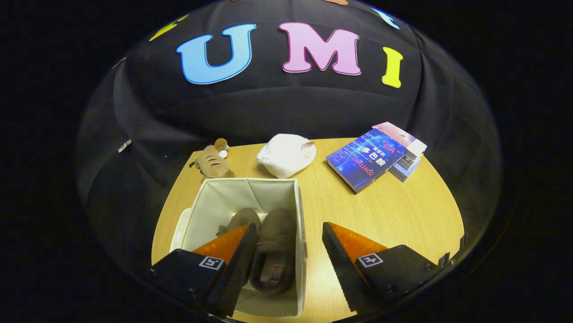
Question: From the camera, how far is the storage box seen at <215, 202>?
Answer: About 11.3 inches.

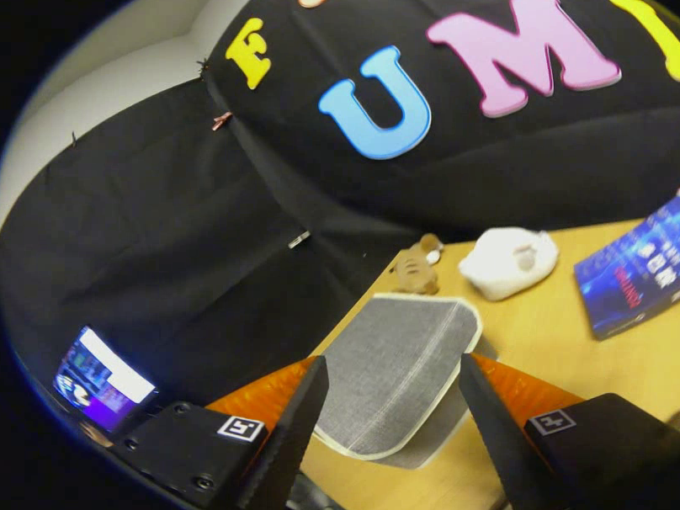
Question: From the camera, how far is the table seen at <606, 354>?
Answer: About 8.8 inches.

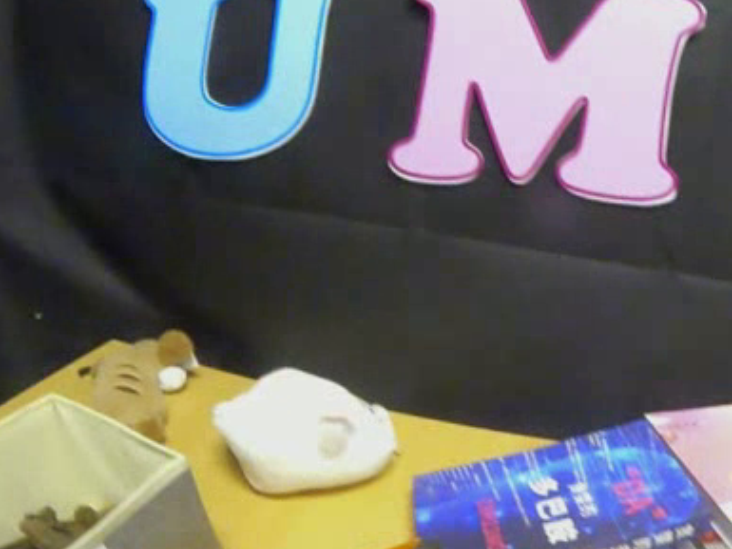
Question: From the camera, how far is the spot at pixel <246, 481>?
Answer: About 26.2 inches.

